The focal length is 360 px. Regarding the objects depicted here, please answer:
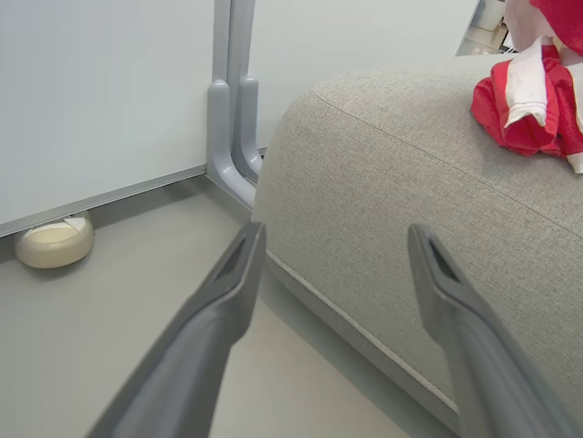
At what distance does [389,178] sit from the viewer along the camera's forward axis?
0.329m

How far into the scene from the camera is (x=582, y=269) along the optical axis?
24.6 cm

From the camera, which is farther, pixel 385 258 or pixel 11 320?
pixel 11 320

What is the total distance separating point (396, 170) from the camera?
1.069 feet

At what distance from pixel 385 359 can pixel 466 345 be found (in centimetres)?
37.5

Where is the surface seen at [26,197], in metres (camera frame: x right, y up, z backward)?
(-0.349, 0.029, -0.497)

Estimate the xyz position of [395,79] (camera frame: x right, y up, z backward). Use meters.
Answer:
(0.120, 0.160, -0.398)

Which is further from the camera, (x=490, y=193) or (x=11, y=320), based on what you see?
(x=11, y=320)

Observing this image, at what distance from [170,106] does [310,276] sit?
351 mm

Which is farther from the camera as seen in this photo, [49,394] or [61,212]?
[61,212]

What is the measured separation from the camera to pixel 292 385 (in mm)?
464

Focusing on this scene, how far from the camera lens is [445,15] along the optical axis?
3.328 feet

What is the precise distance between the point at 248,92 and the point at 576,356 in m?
0.606

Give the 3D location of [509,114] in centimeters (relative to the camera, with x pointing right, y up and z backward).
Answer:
(17.3, 8.3, -26.6)

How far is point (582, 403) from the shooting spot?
0.256 meters

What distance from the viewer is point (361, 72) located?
1.390 feet

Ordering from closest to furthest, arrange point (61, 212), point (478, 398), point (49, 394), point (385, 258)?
point (478, 398), point (385, 258), point (49, 394), point (61, 212)

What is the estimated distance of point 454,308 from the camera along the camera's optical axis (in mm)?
73

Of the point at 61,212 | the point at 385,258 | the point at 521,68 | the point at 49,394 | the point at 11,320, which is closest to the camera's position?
the point at 521,68

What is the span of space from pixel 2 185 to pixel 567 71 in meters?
0.630

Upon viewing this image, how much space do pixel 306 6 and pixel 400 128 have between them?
1.456 ft

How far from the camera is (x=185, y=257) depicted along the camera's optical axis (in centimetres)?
60.6

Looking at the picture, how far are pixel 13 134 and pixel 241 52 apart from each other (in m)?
0.349
